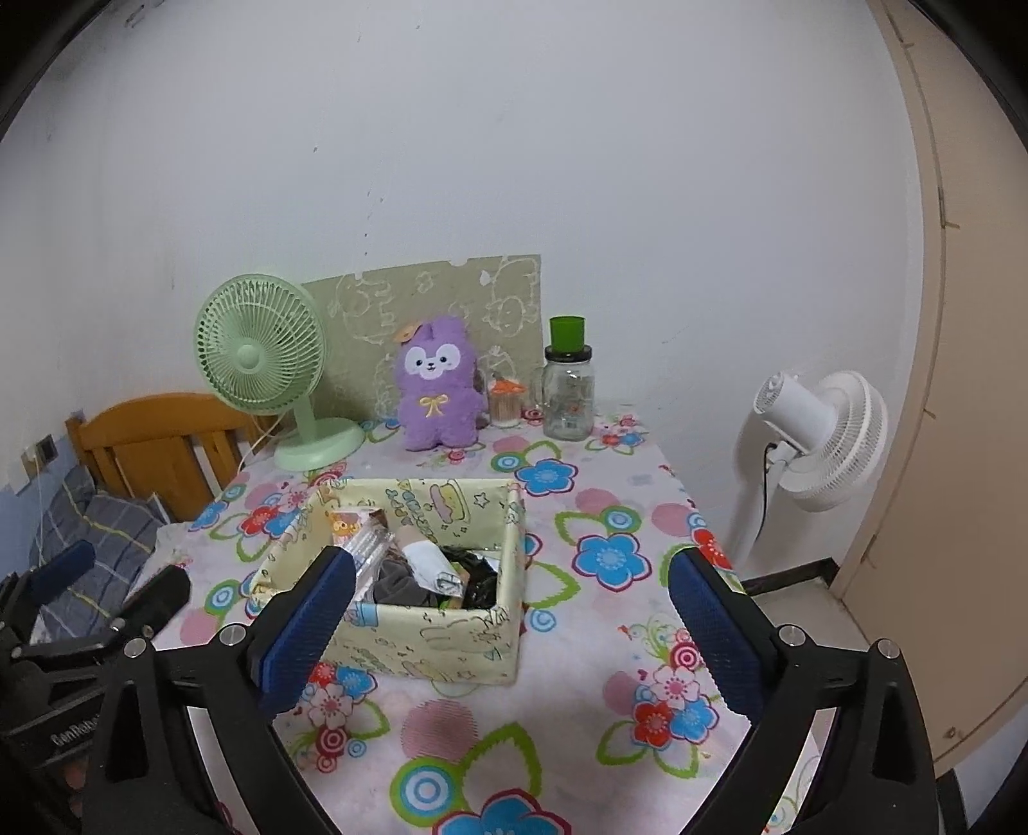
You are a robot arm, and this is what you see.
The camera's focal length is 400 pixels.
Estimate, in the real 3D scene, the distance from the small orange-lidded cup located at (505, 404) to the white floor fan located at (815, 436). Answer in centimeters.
57.3
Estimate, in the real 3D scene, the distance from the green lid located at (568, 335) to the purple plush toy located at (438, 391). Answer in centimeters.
21.3
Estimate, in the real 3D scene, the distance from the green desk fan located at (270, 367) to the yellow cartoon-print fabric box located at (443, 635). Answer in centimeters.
43.5
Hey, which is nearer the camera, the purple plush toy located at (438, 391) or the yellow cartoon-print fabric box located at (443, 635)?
yellow cartoon-print fabric box
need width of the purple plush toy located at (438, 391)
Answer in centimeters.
12.3
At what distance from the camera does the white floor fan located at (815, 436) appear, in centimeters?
56.4
